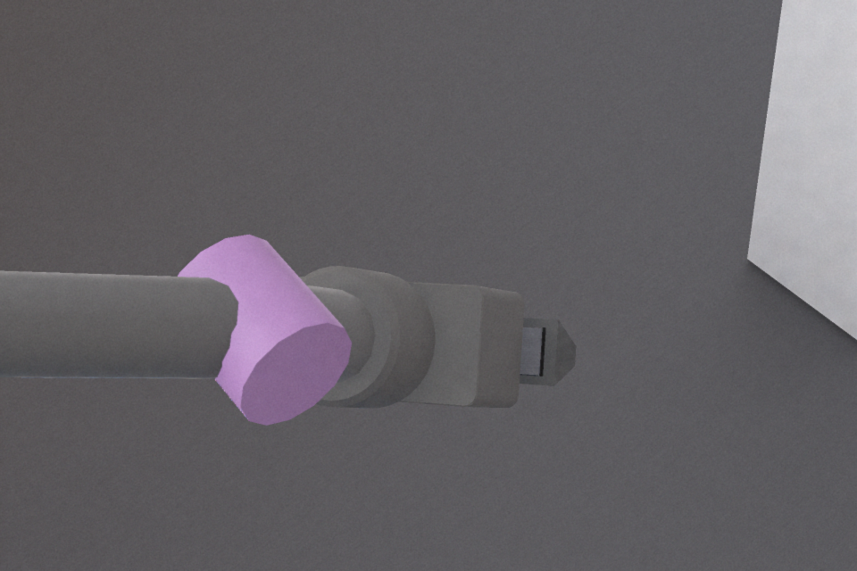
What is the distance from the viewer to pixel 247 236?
893 mm

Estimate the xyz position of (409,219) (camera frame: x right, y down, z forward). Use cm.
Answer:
(-2.2, -7.5, 241.1)

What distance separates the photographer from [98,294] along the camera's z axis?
2.751ft

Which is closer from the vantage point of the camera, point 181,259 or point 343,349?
point 343,349

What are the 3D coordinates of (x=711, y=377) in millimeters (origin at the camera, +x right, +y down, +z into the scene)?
(297, 97, 2259)

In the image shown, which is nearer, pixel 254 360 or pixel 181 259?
pixel 254 360

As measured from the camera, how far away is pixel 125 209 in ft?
7.979

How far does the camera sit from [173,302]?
0.852m

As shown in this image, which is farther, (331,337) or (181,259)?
(181,259)

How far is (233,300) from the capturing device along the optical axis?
86.6 cm

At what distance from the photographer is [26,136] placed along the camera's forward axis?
2.508 meters

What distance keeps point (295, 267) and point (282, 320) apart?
151.5 centimetres

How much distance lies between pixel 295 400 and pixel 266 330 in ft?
0.141

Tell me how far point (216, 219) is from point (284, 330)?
157.7 centimetres

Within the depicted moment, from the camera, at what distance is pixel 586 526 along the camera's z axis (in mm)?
2145

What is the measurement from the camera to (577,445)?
220.8 cm

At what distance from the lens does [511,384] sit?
3.314 feet

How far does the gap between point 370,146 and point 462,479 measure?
0.477 meters

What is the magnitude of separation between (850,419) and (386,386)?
1.351 metres

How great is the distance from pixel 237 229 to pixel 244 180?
2.93 inches

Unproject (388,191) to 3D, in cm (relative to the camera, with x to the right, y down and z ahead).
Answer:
(-4.5, -10.7, 243.9)
